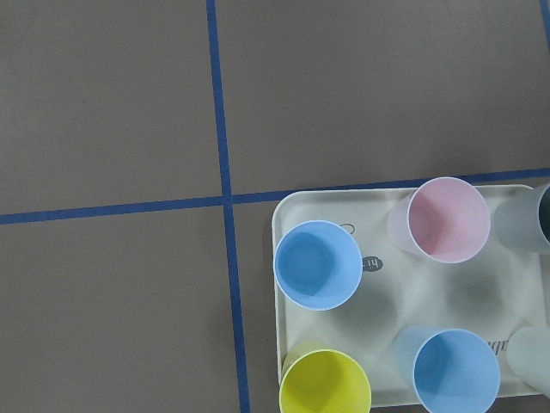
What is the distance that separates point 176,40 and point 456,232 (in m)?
0.358

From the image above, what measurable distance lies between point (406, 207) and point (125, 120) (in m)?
0.300

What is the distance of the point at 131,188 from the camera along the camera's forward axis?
418 millimetres

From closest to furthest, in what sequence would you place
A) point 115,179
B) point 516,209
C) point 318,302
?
1. point 318,302
2. point 516,209
3. point 115,179

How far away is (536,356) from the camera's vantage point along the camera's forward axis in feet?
1.198

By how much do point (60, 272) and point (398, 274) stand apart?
1.137ft

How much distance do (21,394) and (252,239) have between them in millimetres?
270

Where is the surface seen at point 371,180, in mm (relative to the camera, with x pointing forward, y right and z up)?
(436, 105, 31)

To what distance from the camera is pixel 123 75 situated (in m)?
0.433

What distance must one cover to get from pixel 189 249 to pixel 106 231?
8.6 centimetres

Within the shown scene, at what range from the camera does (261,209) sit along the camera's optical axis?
0.424 metres

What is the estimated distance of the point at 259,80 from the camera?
44.3cm

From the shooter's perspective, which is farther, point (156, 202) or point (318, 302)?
point (156, 202)

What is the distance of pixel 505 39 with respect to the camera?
47.1 cm

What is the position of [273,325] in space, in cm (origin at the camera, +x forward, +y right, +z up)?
(41.0, -0.2, -12.0)

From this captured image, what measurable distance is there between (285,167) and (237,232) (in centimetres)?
8.7

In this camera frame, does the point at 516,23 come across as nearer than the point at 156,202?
No

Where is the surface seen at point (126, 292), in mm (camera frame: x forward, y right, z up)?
(405, -151, -84)

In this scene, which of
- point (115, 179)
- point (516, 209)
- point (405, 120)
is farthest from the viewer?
point (405, 120)

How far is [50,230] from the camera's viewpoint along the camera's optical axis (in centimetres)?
40.7

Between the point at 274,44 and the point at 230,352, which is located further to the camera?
the point at 274,44

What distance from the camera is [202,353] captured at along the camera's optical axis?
0.402 m

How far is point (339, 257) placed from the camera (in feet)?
1.258
